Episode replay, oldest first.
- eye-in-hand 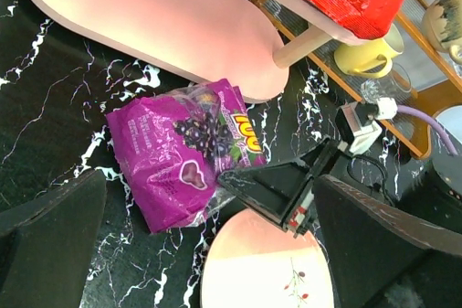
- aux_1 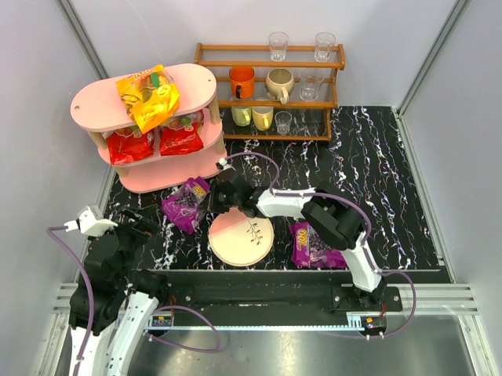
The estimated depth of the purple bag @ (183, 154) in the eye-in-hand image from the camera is thirty-four centimetres.
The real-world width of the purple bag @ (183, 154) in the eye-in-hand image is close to fourteen centimetres.
